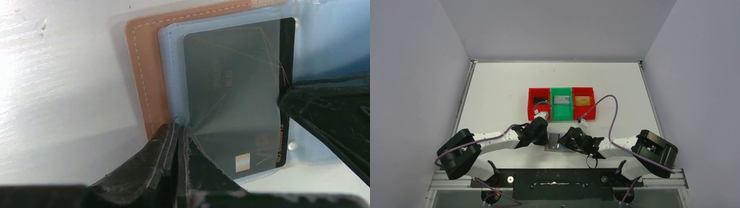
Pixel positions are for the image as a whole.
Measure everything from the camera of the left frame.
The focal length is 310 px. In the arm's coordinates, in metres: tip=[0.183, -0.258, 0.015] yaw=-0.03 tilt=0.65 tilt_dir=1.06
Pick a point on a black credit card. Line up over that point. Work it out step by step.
Black credit card: at (236, 100)
Going straight down, the gripper lands at: (173, 122)
Error right in the picture ≈ 0.032 m
Error up in the picture ≈ 0.011 m
Picture right, in the arm's axes = (cos(yaw), sin(yaw)) = (cos(-0.03), sin(-0.03)) = (1.000, -0.030)
Picture up, in the arm's axes = (-sin(yaw), cos(yaw)) = (0.030, 1.000)
Move = error right × picture right + error up × picture up = 0.032 × (1.000, -0.030) + 0.011 × (0.030, 1.000) = (0.032, 0.010) m
New position = tip + move = (0.183, -0.258) + (0.032, 0.010) = (0.215, -0.248) m
Length of the move = √(0.032² + 0.010²) = 0.034 m
Lined up before moving (within 0.02 m)? 0.034 ≥ 0.02, so no
